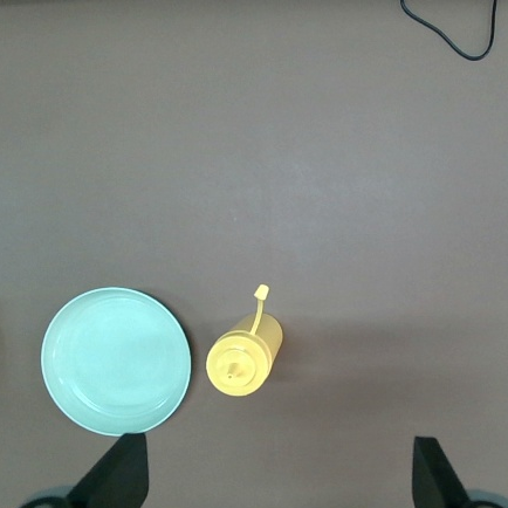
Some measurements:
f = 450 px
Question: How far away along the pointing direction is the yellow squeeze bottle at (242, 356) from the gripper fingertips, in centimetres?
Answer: About 27 centimetres.

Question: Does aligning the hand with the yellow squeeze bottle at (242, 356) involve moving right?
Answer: No.

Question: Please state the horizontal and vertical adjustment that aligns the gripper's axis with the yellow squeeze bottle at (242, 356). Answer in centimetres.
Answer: Left by 6 centimetres and down by 4 centimetres.

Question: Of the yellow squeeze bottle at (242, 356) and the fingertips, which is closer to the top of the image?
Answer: The yellow squeeze bottle at (242, 356).

